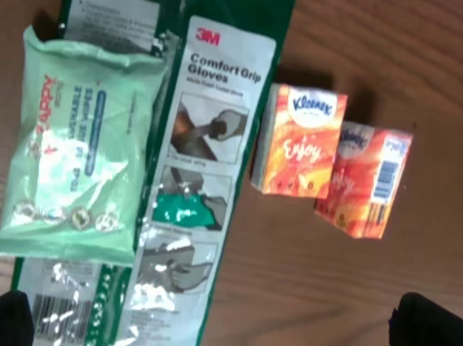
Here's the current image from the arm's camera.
how much further does the gripper need to advance to be level with the pale green wipes pack at pixel 89,92
Roughly is fine. About 15 cm
how much further does the gripper need to advance to be level with the long dark green glove pack at pixel 181,0
Roughly is fine. About 20 cm
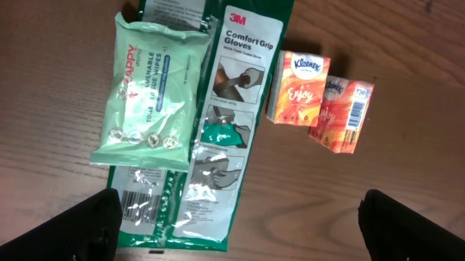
how much further does the gripper need to advance to be level with the light green wipes pack at pixel 159,55
Roughly is fine. About 15 cm
how much further does the gripper need to advance to be level with the barcode at pixel 139,203
Roughly is fine. About 13 cm
